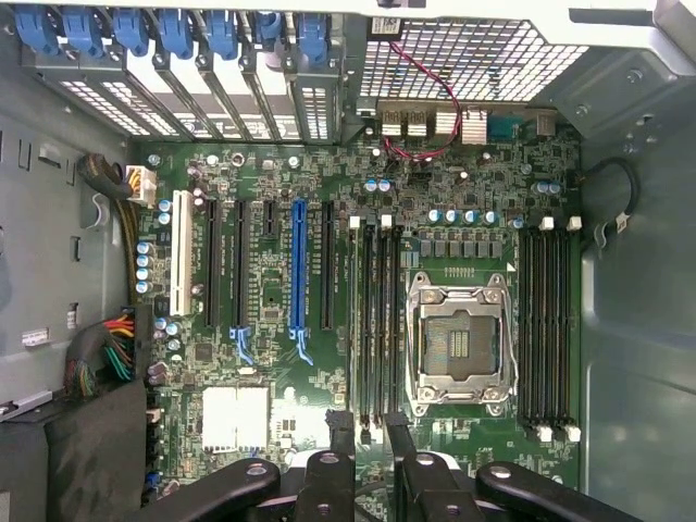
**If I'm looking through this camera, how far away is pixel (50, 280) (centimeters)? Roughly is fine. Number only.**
23

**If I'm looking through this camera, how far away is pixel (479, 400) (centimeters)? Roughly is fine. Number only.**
31

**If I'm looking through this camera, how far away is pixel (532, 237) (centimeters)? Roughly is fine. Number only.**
32

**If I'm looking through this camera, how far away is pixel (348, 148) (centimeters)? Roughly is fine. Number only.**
32

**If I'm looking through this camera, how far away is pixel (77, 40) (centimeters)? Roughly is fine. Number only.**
19

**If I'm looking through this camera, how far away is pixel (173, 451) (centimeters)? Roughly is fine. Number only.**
31

